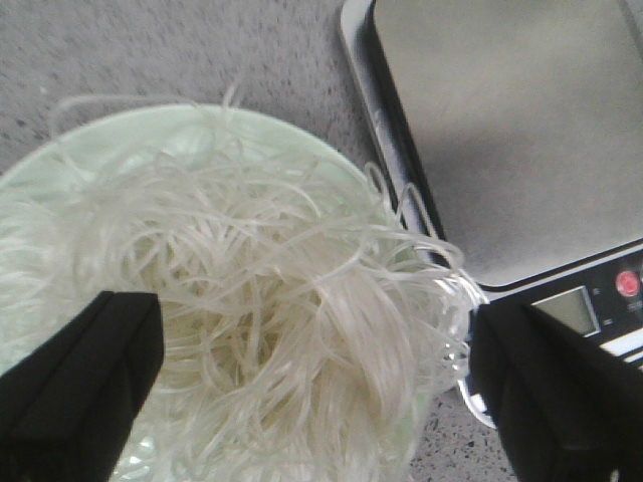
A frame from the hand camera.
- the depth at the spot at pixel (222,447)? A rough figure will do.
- 15 centimeters
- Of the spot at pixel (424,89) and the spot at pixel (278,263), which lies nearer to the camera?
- the spot at pixel (278,263)
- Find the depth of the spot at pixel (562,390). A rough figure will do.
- 8 centimeters
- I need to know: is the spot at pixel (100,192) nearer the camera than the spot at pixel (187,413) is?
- no
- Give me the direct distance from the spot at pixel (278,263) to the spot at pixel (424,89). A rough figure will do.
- 10 centimeters
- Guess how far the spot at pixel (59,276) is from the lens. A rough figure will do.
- 18 centimeters
